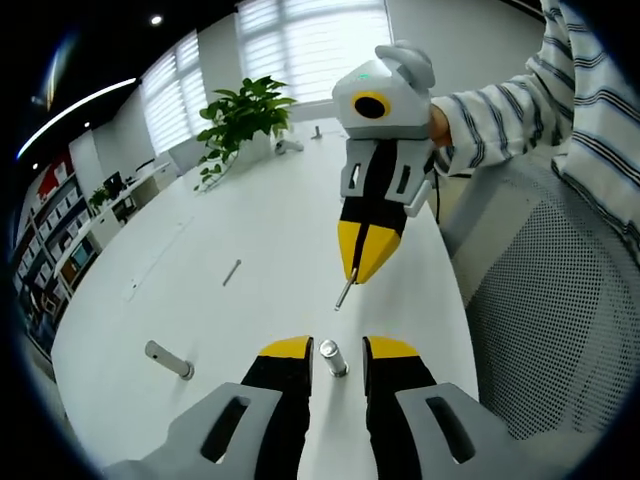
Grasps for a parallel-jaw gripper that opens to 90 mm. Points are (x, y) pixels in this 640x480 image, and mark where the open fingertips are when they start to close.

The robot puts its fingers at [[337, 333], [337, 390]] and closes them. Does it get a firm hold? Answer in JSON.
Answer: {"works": true}

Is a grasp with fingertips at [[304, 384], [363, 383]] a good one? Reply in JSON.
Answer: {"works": false, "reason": "slips"}

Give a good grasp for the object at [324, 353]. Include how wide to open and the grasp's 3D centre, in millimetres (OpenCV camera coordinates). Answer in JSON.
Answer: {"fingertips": [[314, 368], [353, 353]], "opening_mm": 35, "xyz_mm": [0, 95, 155]}

